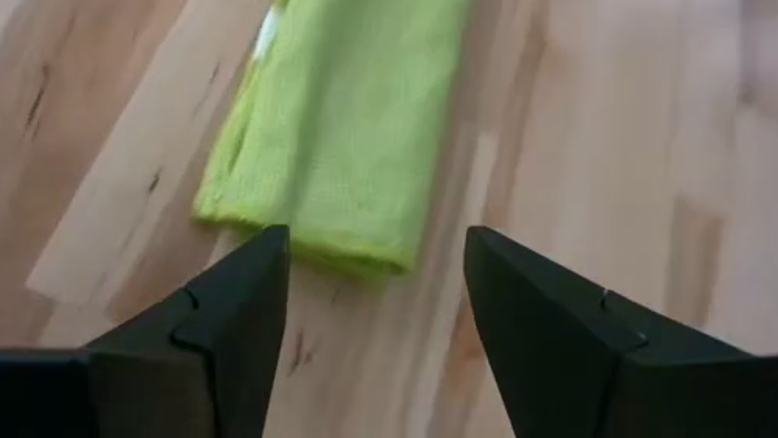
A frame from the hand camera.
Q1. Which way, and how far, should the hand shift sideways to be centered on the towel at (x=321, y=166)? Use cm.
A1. left: 1.6 centimetres

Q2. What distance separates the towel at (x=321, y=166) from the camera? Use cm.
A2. 16.6 centimetres

